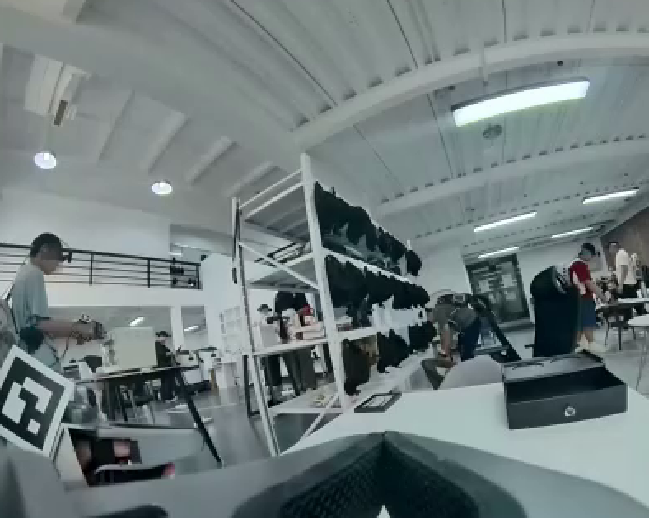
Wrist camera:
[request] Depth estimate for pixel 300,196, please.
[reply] 4.9ft
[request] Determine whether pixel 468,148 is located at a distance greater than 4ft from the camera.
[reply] Yes
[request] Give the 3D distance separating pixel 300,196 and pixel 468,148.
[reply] 7.5ft
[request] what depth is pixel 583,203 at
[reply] 9.4ft
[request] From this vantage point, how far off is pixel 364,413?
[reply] 2.1ft
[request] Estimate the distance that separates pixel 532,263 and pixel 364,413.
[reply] 15.9ft
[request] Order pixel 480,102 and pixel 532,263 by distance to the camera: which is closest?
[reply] Pixel 480,102
